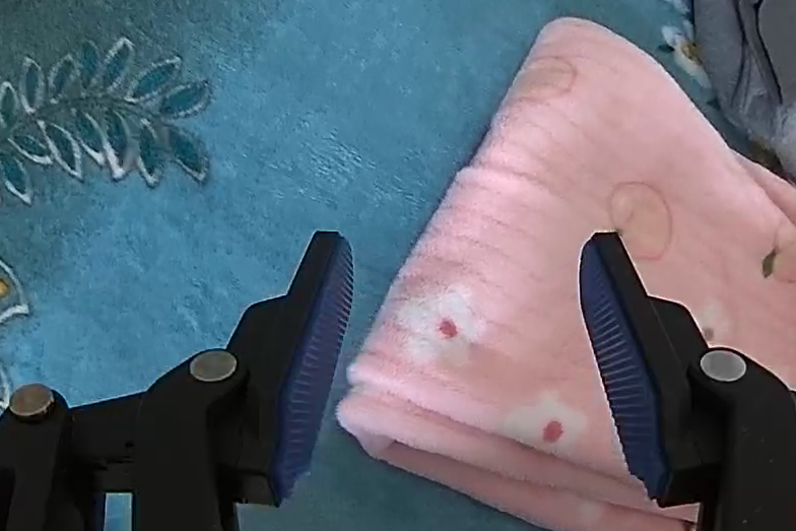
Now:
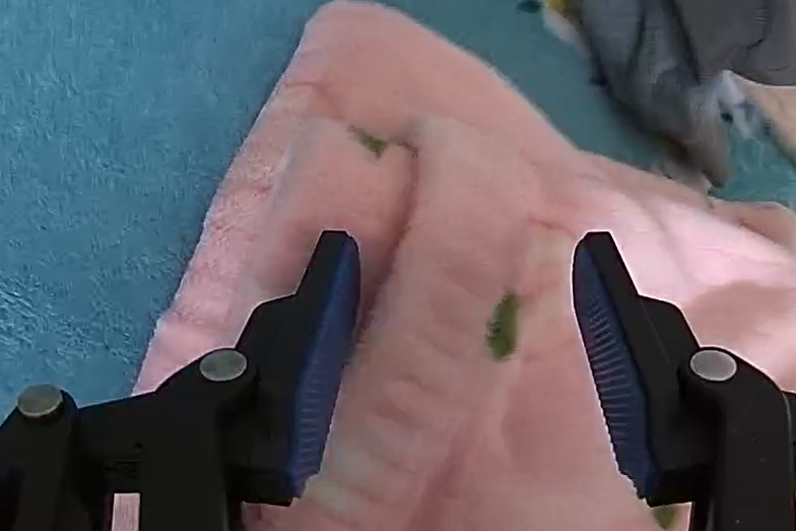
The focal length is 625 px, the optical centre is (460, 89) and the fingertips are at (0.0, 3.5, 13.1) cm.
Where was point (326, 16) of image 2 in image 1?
[555, 25]
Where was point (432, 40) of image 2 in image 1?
[624, 46]
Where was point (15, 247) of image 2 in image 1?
[354, 127]
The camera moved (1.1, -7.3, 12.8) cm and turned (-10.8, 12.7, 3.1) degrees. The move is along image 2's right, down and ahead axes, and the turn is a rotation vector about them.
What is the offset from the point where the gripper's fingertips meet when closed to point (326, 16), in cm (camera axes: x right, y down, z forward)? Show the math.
Match in image 1: (555, 25)
Lens distortion: small
With the camera's turn undone = (555, 25) rotated by (10.8, -12.7, -3.1) degrees = (409, -99)
Parallax in y = -99 - 16 = -115 px
Pixels from centre = -99 - 89 = -188 px
Depth = (focal length * move down - pixels from centre * move ahead) / parallax = (625 * (-7.3) - (-188) * 12.8) / (-115) = (-4562.5 - (-2406.4)) / (-115) = -2156.1 / (-115) = 18.7 cm
Right of the camera = (x - centre x) * depth / focal length = (326 - 460) * 18.7 / 625 = -4.0 cm
Down from the camera = (y - centre y) * depth / focal length = (16 - 89) * 18.7 / 625 = -2.2 cm
From the fingertips = (right, down, depth) - fingertips = (-4.0, -2.2, 18.7) - (0.0, 3.5, 13.1) = (-4.0, -5.7, 5.6) cm
Would the fingertips close on that exact spot? no
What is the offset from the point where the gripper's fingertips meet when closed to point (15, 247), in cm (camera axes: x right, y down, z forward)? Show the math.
Match in image 1: (354, 127)
Lens distortion: too large to triangulate
Estimated depth ~ 13.4 cm
Right of the camera ~ -12.1 cm
Down from the camera ~ 4.3 cm
From the fingertips = (right, down, depth) - fingertips = (-12.1, 4.3, 13.4) - (0.0, 3.5, 13.1) = (-12.1, 0.8, 0.3) cm
Would the fingertips close on that exact spot? no
